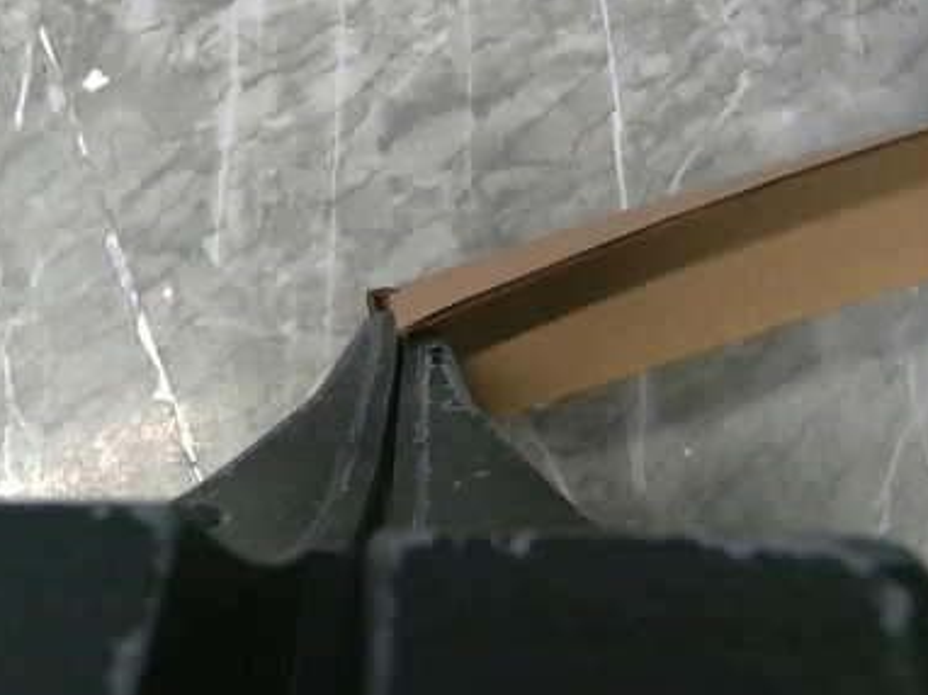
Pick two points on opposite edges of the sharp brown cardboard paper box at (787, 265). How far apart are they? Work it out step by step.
Physical span ≈ 2.5 cm
Edges: (758, 173), (804, 316)
Span in the image = √((804 - 758)² + (316 - 173)²) = 150 px
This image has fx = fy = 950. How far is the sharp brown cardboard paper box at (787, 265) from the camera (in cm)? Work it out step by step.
Distance = focal length × physical span / span in the image = 950 × 2.5 / 150 = 15.8 cm
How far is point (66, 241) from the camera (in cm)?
23.7
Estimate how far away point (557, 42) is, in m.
0.266
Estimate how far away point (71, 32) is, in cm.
25.4
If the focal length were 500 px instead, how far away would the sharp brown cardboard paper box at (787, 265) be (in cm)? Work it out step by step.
Distance = focal length × physical span / span in the image = 500 × 2.5 / 150 = 8.3 cm
